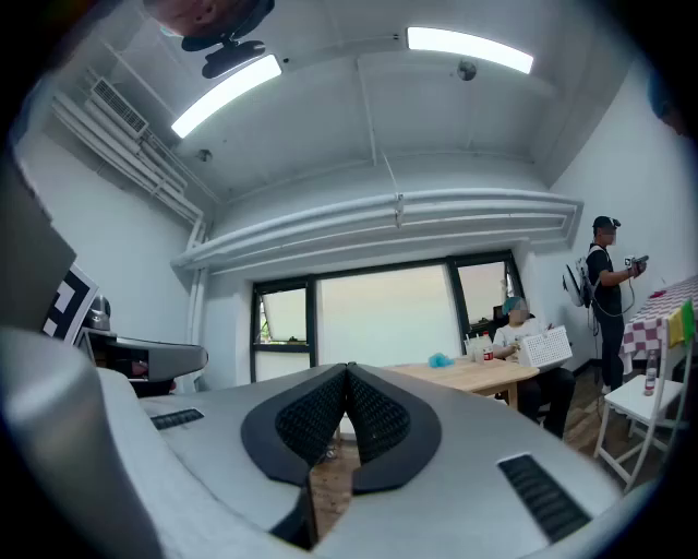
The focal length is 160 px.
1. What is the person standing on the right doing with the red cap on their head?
The cap is black, not red.
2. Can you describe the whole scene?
This is a wide fisheye view of a white-walled room with ceiling lights, exposed pipes and a row of dark-framed windows. One person sits by a wooden table with a white basket, while another stands at the right wearing a backpack and holding a device. A white folding chair and a table with a checked cloth are also on the right, and gripper jaws fill the foreground.
3. Which one is closer up, the pale containers at (x=480, y=347) or pixel (x=426, y=273)? Answer in a sentence.
It looks like the pale containers at (x=480, y=347) is nearer.
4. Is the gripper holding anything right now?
No, the gripper's jaws are together with nothing held between them.
